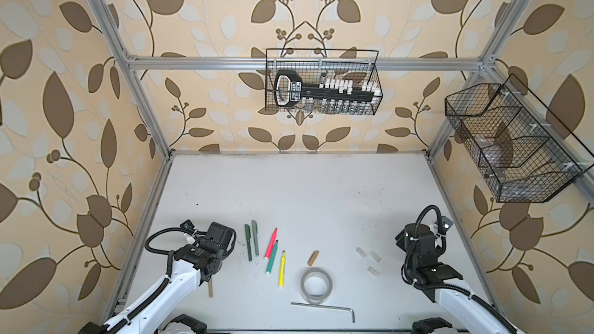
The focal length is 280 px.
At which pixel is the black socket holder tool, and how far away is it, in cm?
(290, 90), 85.2 cm
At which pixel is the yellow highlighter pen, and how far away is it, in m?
(282, 270), 0.890 m
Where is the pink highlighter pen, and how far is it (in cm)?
(268, 252), 92.4 cm
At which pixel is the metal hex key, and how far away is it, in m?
(326, 306), 0.823 m
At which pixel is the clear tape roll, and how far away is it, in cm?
(317, 285), 86.3 cm
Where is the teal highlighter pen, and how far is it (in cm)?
(275, 249), 93.8 cm
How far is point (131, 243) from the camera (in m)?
1.011
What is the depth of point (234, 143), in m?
1.230
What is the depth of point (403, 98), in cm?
105.0
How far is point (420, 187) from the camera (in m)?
1.109
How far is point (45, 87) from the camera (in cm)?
64.6
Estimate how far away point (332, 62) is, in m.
0.909
